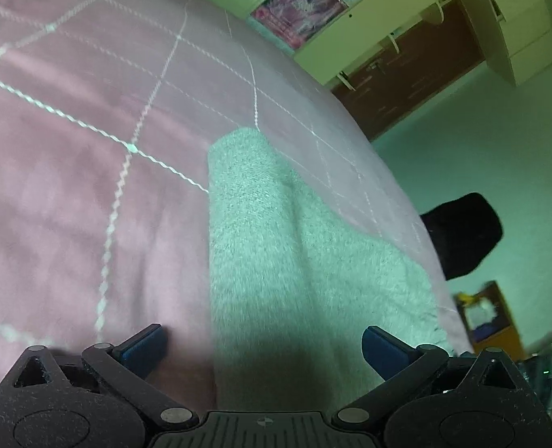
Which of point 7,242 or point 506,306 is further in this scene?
point 506,306

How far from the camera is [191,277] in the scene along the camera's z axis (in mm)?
189

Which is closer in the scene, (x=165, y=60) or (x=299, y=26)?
(x=165, y=60)

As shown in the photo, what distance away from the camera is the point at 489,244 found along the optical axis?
1.924m

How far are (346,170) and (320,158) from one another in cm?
13.6

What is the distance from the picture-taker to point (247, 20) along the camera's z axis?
57.72 inches

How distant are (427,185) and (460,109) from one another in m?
0.958

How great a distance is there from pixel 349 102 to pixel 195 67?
2449mm

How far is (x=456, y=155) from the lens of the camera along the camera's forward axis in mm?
2448

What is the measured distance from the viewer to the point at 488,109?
7.536ft

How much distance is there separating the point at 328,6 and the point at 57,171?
1908 millimetres

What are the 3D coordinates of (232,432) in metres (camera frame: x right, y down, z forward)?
(-0.009, 0.044, 0.053)

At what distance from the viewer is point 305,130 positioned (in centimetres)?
69.1

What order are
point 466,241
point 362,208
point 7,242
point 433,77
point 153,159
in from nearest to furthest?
point 7,242
point 153,159
point 362,208
point 466,241
point 433,77

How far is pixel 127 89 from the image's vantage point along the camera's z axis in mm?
258

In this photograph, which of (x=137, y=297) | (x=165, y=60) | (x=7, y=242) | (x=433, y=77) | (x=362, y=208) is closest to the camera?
(x=7, y=242)

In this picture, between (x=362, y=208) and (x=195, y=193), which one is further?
(x=362, y=208)

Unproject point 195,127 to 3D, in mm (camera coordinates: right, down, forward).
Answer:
(-88, -108, 315)

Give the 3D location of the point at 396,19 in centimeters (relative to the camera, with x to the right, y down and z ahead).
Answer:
(80.9, -138.8, 155.6)

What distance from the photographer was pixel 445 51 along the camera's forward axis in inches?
85.94

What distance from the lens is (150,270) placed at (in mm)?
167

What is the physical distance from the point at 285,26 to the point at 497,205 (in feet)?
7.003

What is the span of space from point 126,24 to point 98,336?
1.540 ft
